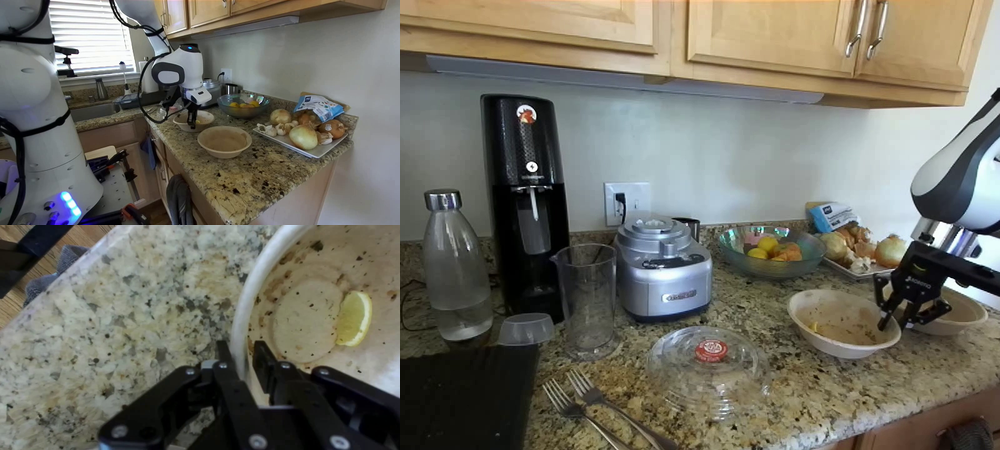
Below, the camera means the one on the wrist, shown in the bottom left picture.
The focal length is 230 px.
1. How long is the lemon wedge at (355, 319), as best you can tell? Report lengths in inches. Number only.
2
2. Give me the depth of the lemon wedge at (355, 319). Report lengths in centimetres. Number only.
19
